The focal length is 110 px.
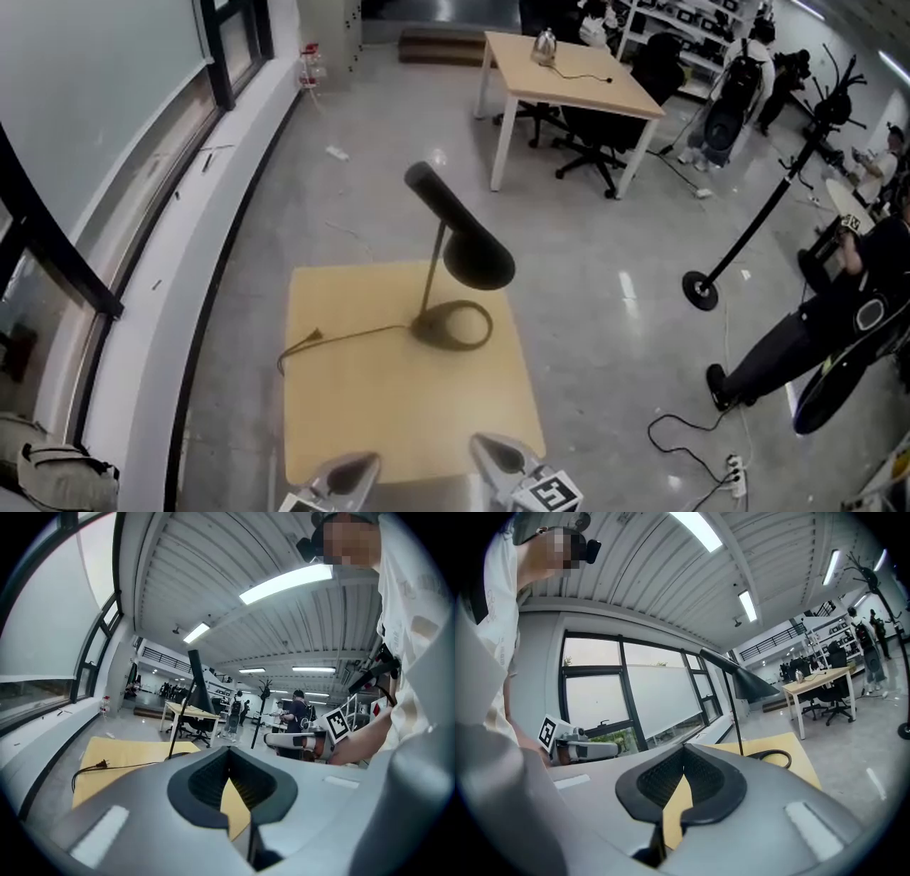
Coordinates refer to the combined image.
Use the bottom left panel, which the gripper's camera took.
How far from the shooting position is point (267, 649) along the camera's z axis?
9.546 ft

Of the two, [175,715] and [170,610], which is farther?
[170,610]

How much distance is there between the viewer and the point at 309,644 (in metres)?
2.076

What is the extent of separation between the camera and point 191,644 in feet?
11.191

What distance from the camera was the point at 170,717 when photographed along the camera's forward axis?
3.472 m

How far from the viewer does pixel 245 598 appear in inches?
46.91

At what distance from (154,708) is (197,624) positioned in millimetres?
3064

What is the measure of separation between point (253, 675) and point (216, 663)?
1829 millimetres

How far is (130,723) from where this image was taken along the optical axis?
2000mm

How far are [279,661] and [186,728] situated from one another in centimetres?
344.2

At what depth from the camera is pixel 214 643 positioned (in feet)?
10.898

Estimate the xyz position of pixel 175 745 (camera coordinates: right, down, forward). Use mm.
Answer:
(-313, 327, 589)

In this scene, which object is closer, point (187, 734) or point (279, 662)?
point (187, 734)

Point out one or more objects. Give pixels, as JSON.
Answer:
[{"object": "plug", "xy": [100, 766]}]

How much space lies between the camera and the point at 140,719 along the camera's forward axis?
2.530 m

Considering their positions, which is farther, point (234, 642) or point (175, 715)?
point (234, 642)

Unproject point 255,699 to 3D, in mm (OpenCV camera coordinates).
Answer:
(1482, 308, 5502)

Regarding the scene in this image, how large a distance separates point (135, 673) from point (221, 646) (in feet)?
10.987
